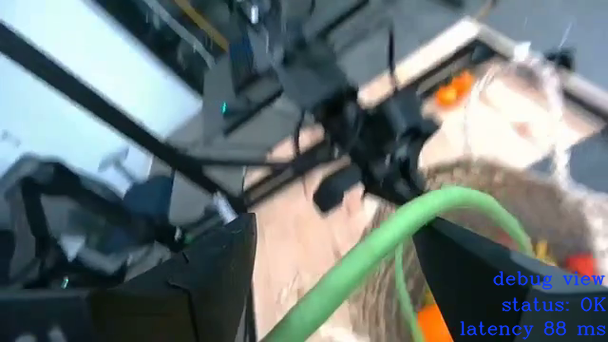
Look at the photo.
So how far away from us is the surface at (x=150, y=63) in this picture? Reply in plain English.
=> The camera is 324.9 cm from the surface at (x=150, y=63).
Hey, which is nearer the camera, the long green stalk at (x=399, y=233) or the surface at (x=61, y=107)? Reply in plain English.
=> The long green stalk at (x=399, y=233) is closer to the camera.
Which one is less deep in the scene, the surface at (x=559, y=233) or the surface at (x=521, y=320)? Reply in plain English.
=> The nearer one is the surface at (x=521, y=320).
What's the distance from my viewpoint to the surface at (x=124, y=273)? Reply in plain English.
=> It's about 254.8 cm away.
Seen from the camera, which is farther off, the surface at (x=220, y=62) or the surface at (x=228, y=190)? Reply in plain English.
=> I'd go with the surface at (x=220, y=62).
